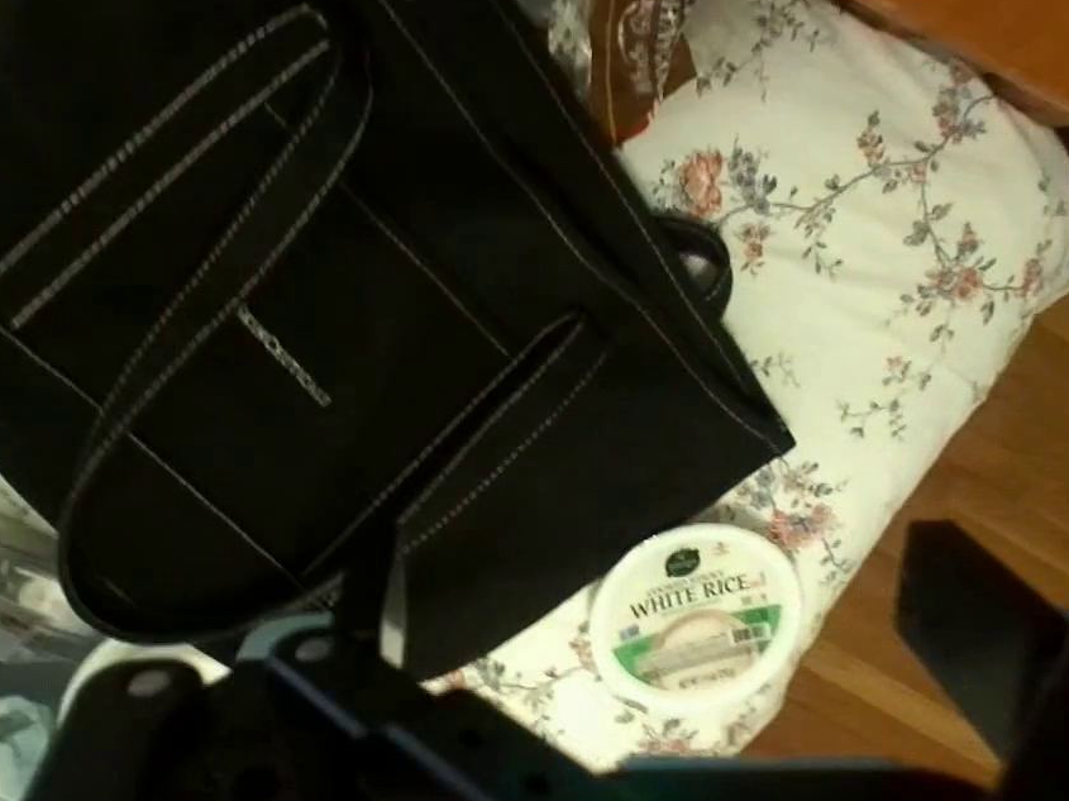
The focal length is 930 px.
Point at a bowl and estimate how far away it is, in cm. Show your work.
Position in the image: (697, 619)
Opposite edges: (589, 639), (799, 599)
Apparent size = √((799 - 589)² + (639 - 599)²) = 214 px
Real size ≈ 13.5 cm
Distance from the camera = focal length · real size / apparent size = 930 · 13.5 / 214 = 58.7 cm
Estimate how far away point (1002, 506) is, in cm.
132.4
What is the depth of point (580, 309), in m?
0.517
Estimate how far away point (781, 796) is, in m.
0.092
